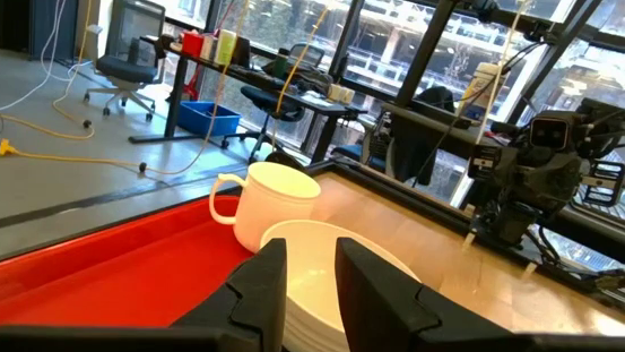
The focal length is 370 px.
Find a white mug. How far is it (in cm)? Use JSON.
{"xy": [279, 194], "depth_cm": 39.1}
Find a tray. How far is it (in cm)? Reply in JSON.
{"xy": [131, 274], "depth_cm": 34.6}
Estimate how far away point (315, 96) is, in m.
2.343
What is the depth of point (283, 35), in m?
3.648
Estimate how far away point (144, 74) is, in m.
3.347
